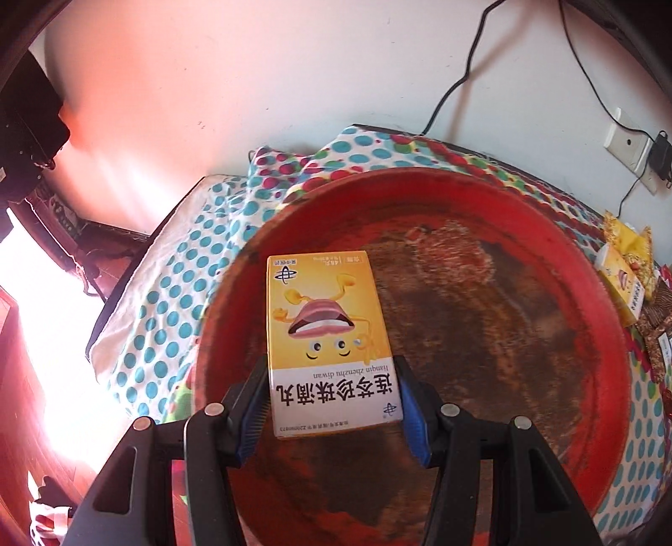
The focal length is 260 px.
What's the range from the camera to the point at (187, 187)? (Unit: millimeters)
~602mm

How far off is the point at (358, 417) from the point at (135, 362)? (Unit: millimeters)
~374mm

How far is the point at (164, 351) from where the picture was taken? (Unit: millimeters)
~309mm

